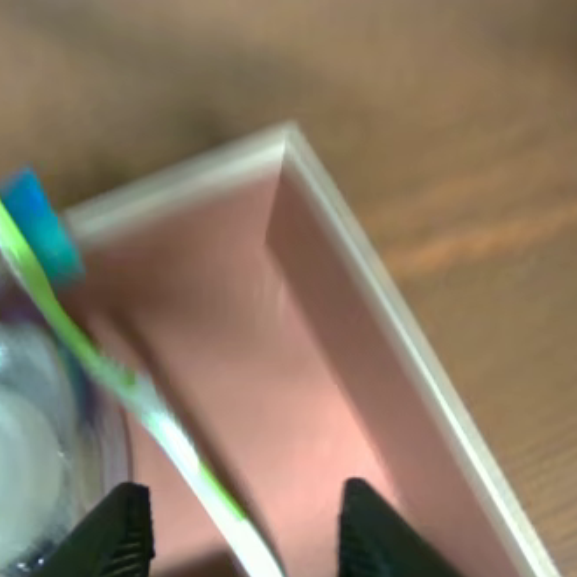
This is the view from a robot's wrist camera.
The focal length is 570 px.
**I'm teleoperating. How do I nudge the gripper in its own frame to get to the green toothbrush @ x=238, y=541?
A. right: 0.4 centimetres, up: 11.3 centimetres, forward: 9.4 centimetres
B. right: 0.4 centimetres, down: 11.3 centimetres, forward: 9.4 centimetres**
B.

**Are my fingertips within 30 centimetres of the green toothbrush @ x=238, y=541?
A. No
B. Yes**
B.

